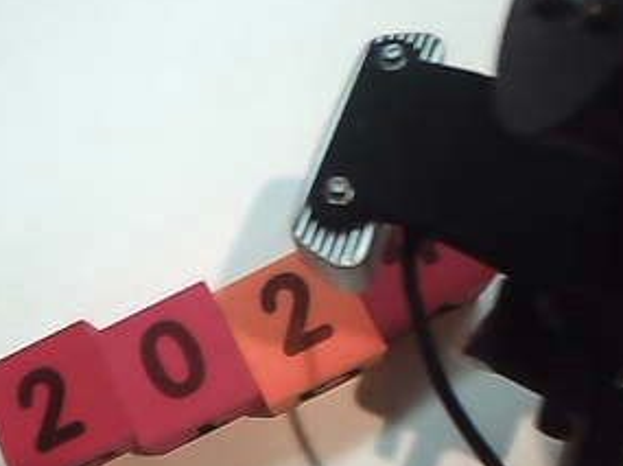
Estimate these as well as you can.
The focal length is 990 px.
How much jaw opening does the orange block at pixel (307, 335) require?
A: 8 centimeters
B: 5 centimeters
B: 5 centimeters
